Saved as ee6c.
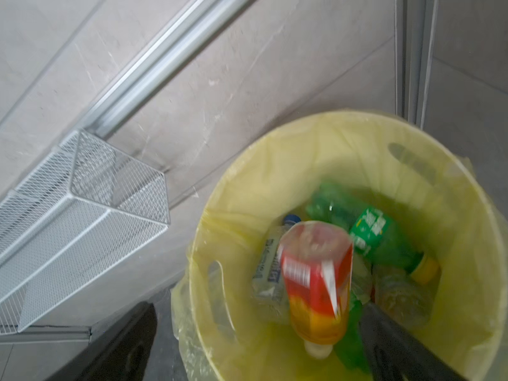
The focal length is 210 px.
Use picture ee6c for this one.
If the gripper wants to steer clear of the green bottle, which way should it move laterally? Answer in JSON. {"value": "left"}
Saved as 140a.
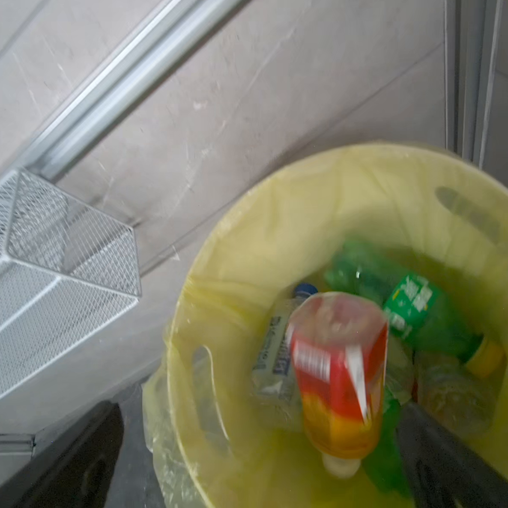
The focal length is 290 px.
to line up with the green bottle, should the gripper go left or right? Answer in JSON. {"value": "right"}
